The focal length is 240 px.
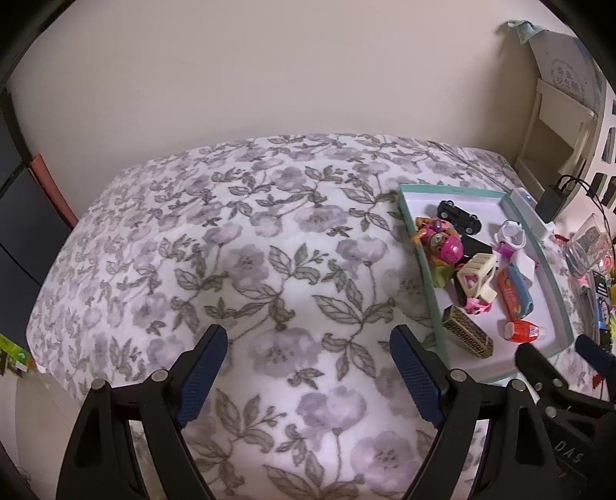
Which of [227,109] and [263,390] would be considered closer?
[263,390]

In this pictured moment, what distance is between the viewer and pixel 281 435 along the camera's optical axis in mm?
185

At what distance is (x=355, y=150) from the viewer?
448 mm

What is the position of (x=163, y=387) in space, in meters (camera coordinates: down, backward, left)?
(0.043, -0.063, 0.050)

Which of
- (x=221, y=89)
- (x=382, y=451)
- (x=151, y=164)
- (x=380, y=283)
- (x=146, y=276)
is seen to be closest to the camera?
(x=382, y=451)

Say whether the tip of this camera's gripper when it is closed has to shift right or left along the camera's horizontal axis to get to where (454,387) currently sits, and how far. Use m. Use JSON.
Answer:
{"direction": "right", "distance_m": 0.052}

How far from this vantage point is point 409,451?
15.7 centimetres

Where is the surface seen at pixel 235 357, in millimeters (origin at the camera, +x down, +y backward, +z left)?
(102, -237, 78)

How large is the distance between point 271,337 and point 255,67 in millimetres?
573

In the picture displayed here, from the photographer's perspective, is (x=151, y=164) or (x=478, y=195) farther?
(x=151, y=164)

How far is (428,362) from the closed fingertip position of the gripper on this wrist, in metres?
0.071

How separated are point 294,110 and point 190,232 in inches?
15.14

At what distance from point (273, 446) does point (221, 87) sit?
0.705 m

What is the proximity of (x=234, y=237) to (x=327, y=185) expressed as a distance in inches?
6.98

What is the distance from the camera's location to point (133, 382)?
0.219 m

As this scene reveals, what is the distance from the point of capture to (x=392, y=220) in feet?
1.068

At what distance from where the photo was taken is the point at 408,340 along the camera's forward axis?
95 millimetres

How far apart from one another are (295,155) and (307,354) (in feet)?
1.285

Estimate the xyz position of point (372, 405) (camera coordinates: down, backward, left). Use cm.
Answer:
(13.6, -19.4, -6.4)

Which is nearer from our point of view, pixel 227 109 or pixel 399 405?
pixel 399 405

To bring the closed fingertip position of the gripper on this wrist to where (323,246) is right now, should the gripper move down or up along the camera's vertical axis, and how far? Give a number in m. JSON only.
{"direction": "up", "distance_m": 0.058}

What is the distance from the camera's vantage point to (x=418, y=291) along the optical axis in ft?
0.845

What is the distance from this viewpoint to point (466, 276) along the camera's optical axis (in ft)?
0.720

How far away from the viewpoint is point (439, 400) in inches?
2.41

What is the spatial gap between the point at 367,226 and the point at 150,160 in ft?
2.483

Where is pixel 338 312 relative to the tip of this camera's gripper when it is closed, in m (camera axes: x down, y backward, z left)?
(0.018, -0.126, -0.035)

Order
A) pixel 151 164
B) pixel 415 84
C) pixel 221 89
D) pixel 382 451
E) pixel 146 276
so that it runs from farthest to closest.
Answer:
pixel 151 164, pixel 221 89, pixel 415 84, pixel 146 276, pixel 382 451
